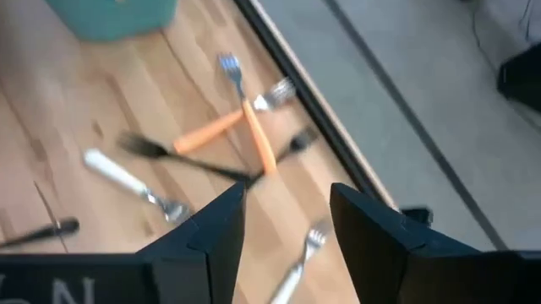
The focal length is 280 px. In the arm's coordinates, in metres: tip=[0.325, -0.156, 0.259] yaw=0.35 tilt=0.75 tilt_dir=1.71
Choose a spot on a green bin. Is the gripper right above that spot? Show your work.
Green bin: pixel (102, 20)
Spot straight below the gripper: (236, 240)
Offset right in the picture ≈ -0.189 m
Offset up in the picture ≈ 0.257 m
Picture right, in the arm's axes = (cos(yaw), sin(yaw)) = (cos(0.35), sin(0.35)) = (0.939, 0.343)
Picture up, in the arm's axes = (-sin(yaw), cos(yaw)) = (-0.343, 0.939)
Move = offset right * picture right + offset up * picture up = -0.189 * (0.939, 0.343) + 0.257 * (-0.343, 0.939) = (-0.266, 0.176) m
Goal = tip + move = (0.325, -0.156) + (-0.266, 0.176) = (0.059, 0.020) m
Distance to move = sqrt((-0.266)^2 + 0.176^2) = 0.319 m
Lined up (within 0.02 m)? 0.319 >= 0.02, so no
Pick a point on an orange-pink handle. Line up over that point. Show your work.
Orange-pink handle: pixel (199, 136)
Spot straight below the gripper: (236, 240)
Offset right in the picture ≈ -0.057 m
Offset up in the picture ≈ 0.133 m
Picture right, in the arm's axes = (cos(yaw), sin(yaw)) = (cos(0.35), sin(0.35)) = (0.939, 0.343)
Picture up, in the arm's axes = (-sin(yaw), cos(yaw)) = (-0.343, 0.939)
Move = offset right * picture right + offset up * picture up = -0.057 * (0.939, 0.343) + 0.133 * (-0.343, 0.939) = (-0.099, 0.105) m
Goal = tip + move = (0.325, -0.156) + (-0.099, 0.105) = (0.226, -0.051) m
Distance to move = sqrt((-0.099)^2 + 0.105^2) = 0.144 m
Lined up before moving (within 0.02 m)? 0.144 >= 0.02, so no
